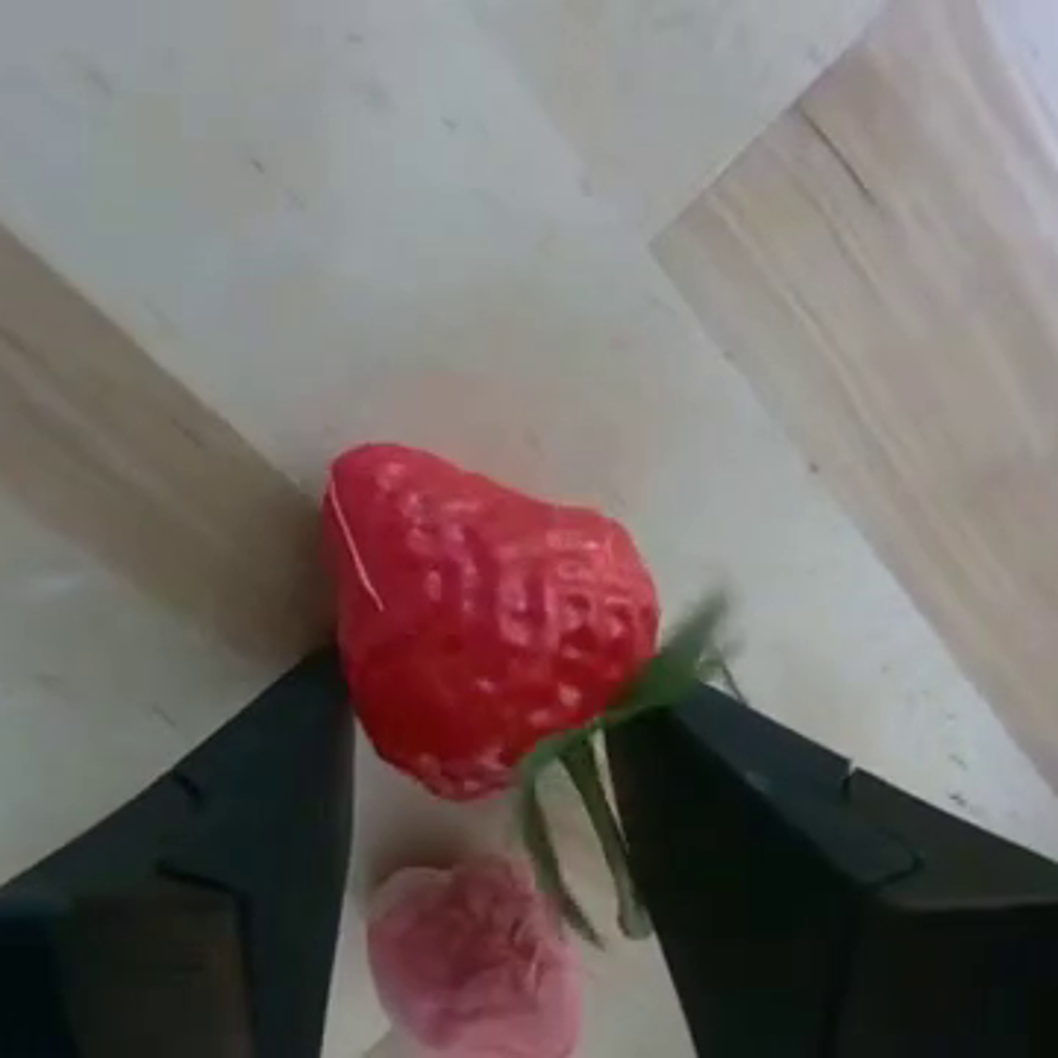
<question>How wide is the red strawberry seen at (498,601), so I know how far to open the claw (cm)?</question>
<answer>2.8 centimetres</answer>
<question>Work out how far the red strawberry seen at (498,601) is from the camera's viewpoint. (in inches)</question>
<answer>3.4 inches</answer>
